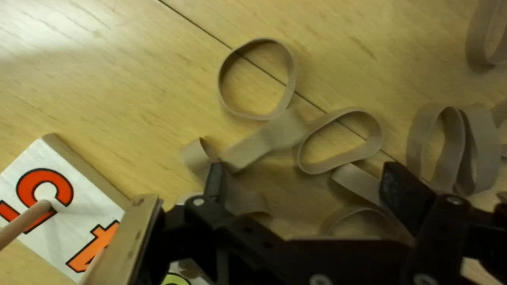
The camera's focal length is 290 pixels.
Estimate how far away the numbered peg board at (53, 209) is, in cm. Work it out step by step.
Physical size ≈ 5.6 cm
Opposite edges: (25, 245), (89, 165)
Size in pixels = √((89 − 25)² + (245 − 165)²) = 102 px
Depth = focal length × physical size / size in pixels = 290 × 5.6 / 102 = 15.9 cm
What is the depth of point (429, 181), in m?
0.181
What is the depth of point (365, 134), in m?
0.169
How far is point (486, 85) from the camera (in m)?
0.167
